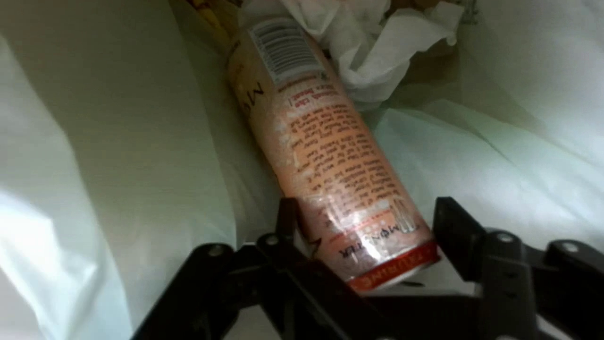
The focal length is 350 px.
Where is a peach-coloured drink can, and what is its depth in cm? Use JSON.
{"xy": [364, 225], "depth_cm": 13.6}
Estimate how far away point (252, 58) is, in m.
0.169
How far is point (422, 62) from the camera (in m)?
0.238
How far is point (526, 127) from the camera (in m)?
0.162
